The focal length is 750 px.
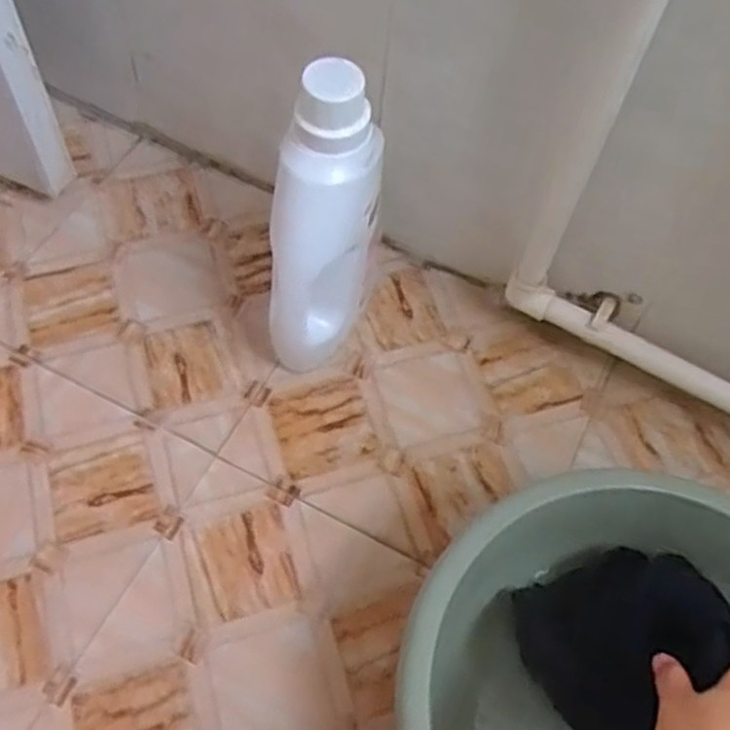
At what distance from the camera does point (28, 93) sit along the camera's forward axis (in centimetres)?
69.2

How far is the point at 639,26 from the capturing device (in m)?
0.49

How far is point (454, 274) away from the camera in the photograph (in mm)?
807

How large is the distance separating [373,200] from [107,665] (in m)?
0.44

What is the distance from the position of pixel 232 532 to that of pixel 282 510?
0.159ft

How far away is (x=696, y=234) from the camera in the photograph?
0.63 meters

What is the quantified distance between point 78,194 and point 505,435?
53.5 cm

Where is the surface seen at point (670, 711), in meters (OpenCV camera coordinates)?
(0.171, 0.195, 0.420)

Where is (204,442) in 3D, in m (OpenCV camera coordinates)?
(-0.150, 0.073, 0.702)

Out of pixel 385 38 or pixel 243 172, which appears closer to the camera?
pixel 385 38

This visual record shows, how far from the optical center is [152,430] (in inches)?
27.76

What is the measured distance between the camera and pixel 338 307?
0.69 m

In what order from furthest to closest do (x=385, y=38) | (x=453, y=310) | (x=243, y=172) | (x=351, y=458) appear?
(x=243, y=172)
(x=453, y=310)
(x=351, y=458)
(x=385, y=38)

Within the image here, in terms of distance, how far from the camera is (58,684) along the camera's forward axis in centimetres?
59.7

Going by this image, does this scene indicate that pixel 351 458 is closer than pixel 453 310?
Yes

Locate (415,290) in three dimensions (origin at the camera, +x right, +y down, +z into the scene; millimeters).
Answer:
(53, -79, 788)

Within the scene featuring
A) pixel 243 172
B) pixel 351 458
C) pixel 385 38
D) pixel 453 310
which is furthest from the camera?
pixel 243 172

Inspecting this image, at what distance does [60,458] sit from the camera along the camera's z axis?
691mm

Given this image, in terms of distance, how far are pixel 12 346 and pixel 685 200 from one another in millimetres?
636

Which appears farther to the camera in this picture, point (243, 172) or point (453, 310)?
point (243, 172)

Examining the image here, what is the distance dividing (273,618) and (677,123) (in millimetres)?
510

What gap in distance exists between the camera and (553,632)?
57.2cm

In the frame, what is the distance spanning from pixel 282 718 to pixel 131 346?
37.8cm
